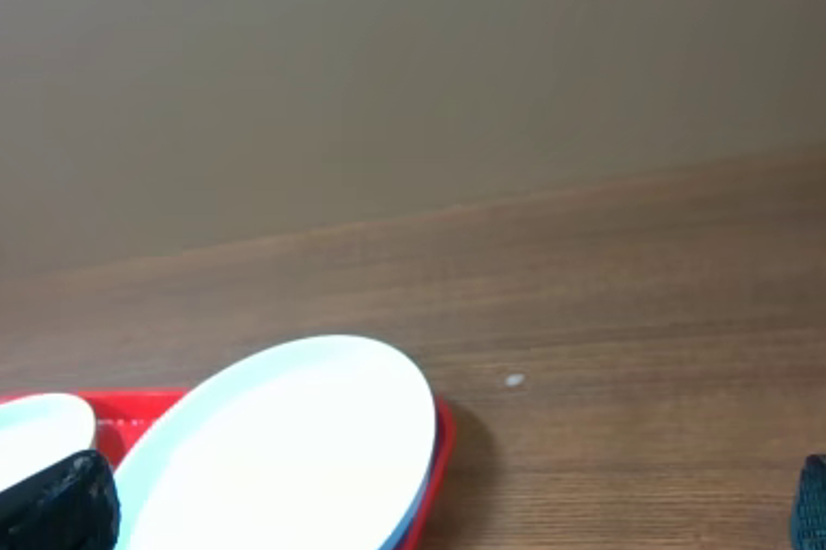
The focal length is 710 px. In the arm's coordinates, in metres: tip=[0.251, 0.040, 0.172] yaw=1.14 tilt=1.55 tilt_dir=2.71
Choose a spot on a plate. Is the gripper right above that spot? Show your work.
Plate: pixel (277, 472)
Where the gripper would land: below the picture
Gap right in the picture ~ -0.147 m
Gap up in the picture ~ 0.211 m
Picture right, in the arm's axes = (cos(yaw), sin(yaw)) = (cos(1.14), sin(1.14)) = (0.418, 0.909)
Picture up, in the arm's axes = (-sin(yaw), cos(yaw)) = (-0.909, 0.418)
Move = gap right * picture right + gap up * picture up = -0.147 * (0.418, 0.909) + 0.211 * (-0.909, 0.418) = (-0.253, -0.045) m
Goal = tip + move = (0.251, 0.040) + (-0.253, -0.045) = (-0.002, -0.005) m
Length of the move = sqrt((-0.253)**2 + (-0.045)**2) = 0.257 m
Lined up (within 0.02 m)? 0.257 >= 0.02, so no
